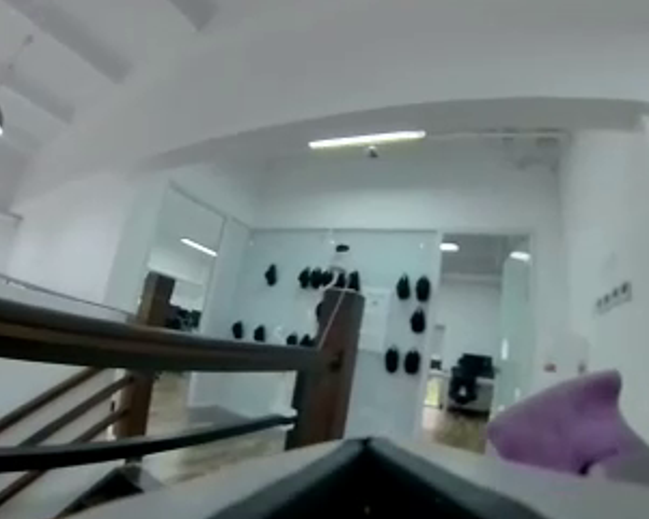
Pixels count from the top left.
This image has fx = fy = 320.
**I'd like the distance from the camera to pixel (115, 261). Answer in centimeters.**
303.2 centimeters.

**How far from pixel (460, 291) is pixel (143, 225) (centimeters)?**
405.6 centimeters.

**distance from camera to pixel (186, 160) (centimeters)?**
257.9 centimeters.

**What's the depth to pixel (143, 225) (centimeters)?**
329.9 centimeters.

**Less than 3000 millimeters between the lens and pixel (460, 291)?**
No.

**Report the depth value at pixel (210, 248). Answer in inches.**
172.3 inches.

